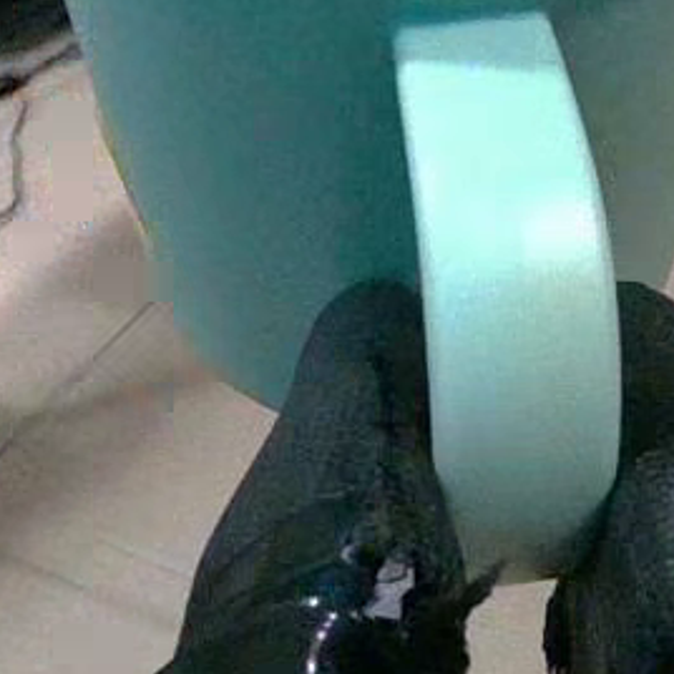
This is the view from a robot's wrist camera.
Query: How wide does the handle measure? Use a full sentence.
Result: The estimated width of the handle is 1.2 centimeters.
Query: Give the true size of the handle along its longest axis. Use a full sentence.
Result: The physical length of the handle comes to roughly 4.0 centimeters.
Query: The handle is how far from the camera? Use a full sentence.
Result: The handle is at a depth of 6.4 centimeters.
